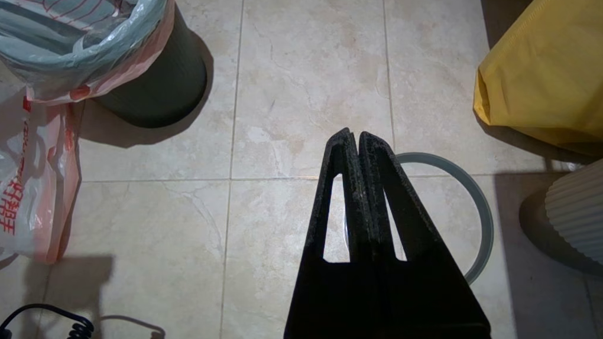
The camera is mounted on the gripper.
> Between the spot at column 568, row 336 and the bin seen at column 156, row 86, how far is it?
78.5 centimeters.
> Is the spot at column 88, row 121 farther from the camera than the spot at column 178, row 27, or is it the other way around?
The spot at column 88, row 121.
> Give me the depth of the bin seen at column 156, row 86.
62.6 centimeters.
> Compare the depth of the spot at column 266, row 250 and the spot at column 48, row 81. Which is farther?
The spot at column 266, row 250.
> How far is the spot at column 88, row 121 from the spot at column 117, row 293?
33.6 centimeters.
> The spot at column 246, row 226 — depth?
68.9 centimeters.
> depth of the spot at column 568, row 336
58.9 centimeters.
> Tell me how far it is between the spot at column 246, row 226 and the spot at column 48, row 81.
36.7 centimeters.
